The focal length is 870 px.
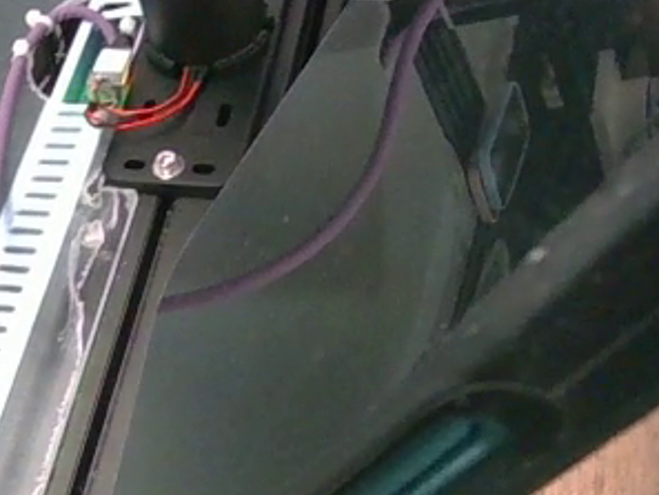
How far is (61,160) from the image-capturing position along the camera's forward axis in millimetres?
435

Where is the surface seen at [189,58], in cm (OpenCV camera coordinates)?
(-7.2, -9.5, 44.5)

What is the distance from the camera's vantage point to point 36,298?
38.8 centimetres

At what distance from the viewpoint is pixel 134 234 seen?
0.406m

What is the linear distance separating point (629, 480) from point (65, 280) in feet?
0.818

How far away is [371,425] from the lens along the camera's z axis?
0.170 ft

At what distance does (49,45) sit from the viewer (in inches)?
19.04

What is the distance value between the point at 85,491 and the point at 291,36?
0.259 meters

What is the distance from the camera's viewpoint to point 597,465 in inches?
13.26

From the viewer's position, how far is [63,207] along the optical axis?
41.7 cm

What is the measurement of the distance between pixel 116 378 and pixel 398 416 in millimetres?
336

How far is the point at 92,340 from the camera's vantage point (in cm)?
37.4

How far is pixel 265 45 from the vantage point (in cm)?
45.4

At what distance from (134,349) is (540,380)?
0.343m

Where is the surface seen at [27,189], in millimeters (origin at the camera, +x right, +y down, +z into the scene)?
(-153, -30, 426)

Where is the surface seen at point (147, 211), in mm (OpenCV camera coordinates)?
(-88, -17, 414)
